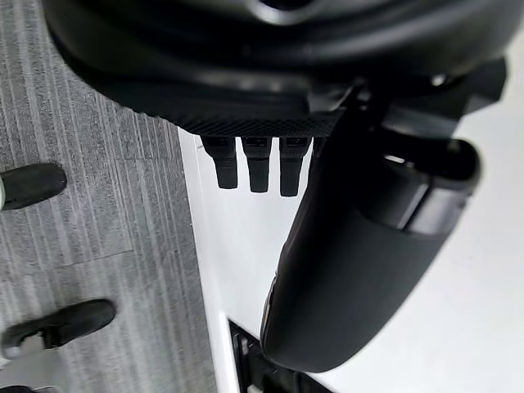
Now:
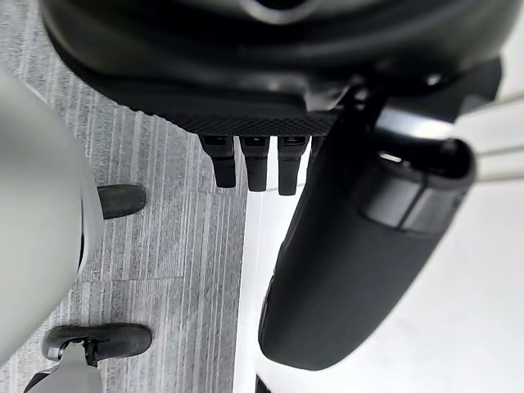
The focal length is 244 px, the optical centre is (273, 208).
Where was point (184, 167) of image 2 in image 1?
[101, 134]
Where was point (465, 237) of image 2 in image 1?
hidden
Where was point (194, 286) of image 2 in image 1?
[147, 256]
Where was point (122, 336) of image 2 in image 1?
[81, 315]
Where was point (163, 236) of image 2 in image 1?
[98, 213]
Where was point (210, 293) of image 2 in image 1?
[167, 259]
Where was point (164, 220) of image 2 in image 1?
[94, 196]
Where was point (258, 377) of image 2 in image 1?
[230, 320]
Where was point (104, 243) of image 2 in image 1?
[32, 232]
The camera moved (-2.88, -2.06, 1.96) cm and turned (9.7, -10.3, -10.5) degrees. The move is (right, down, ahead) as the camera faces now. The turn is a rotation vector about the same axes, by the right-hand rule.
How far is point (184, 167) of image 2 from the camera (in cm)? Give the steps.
Same point in image 1: (101, 134)
Lens distortion: small
Without the rotation = (101, 134) rotated by (-9.7, 10.3, 10.5) degrees = (175, 160)
Shift in x = 175 - 184 = -9 px, too small to triangulate
Depth ≈ 59.5 cm
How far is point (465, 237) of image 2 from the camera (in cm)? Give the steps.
Same point in image 1: hidden, so can't triangulate
Depth ≈ 22.0 cm
